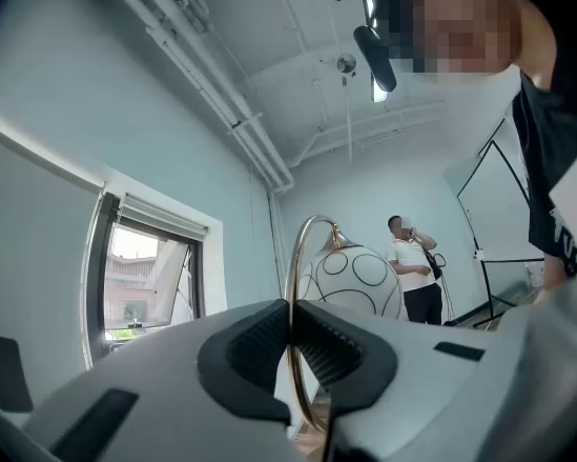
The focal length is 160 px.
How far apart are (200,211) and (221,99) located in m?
1.05

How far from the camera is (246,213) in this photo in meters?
1.72

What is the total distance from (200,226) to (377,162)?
2.80m

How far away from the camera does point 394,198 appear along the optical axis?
2173 mm

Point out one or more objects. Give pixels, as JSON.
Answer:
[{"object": "globe", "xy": [357, 280]}, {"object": "person", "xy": [414, 272]}, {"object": "black tripod", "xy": [495, 260]}]

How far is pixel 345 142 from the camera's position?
2.49 metres

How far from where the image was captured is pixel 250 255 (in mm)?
1575

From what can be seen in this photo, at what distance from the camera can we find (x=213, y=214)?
1189mm

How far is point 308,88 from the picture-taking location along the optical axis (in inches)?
68.31

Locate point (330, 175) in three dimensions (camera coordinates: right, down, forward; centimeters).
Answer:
(73.0, -96.5, 260.5)

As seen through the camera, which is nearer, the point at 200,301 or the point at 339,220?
the point at 200,301

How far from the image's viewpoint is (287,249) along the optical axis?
2.44 meters

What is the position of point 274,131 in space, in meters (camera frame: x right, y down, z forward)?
(-0.226, -1.642, 2.330)

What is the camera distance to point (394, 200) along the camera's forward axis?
2167mm

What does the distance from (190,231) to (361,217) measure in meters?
2.20

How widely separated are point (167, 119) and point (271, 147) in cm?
119.0

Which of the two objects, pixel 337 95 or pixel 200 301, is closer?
pixel 200 301

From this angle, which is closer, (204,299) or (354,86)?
(204,299)
